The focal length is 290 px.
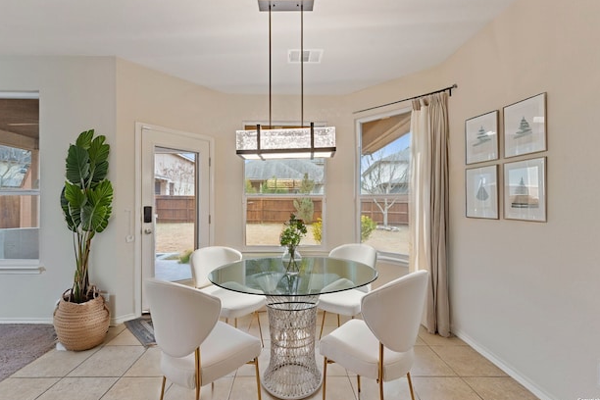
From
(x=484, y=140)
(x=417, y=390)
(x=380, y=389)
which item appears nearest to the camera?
(x=380, y=389)

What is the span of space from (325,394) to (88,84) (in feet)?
11.5

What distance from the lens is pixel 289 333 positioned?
2.04m

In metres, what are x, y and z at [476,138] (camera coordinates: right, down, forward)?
(1.50, -0.52, 2.43)

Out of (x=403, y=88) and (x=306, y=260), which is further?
(x=403, y=88)

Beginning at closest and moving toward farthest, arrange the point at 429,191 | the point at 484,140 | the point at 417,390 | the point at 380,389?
the point at 380,389 → the point at 417,390 → the point at 484,140 → the point at 429,191

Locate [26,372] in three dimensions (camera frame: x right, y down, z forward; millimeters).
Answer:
(-2053, 1295, 2222)

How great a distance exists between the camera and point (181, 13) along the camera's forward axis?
223cm

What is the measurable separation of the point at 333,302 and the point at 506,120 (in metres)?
1.95

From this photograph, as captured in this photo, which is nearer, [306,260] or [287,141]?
[287,141]

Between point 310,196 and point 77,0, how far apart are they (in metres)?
2.75

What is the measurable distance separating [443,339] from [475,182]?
4.83ft

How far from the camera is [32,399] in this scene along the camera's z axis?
192 centimetres

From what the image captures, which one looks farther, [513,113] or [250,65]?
[250,65]

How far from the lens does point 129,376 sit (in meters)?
2.15

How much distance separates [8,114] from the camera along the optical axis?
3135 mm

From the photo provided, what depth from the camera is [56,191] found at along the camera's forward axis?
117 inches

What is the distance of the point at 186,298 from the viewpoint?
147cm

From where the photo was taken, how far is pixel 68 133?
2971 mm

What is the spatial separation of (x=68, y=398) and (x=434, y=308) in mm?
2963

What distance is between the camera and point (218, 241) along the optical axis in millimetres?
3688

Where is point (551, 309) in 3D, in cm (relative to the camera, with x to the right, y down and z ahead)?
(160, 70, 182)

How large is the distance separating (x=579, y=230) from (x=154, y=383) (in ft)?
9.53
